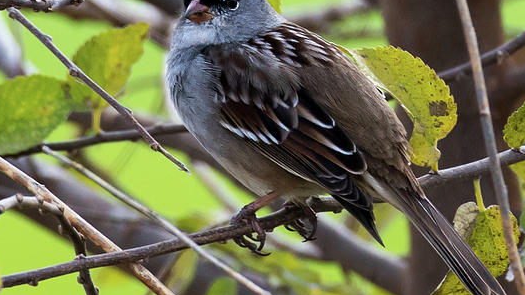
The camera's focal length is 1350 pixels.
[INFO] far object the bird at pixel (297, 117) vs the green leaf at pixel (414, 97): the bird
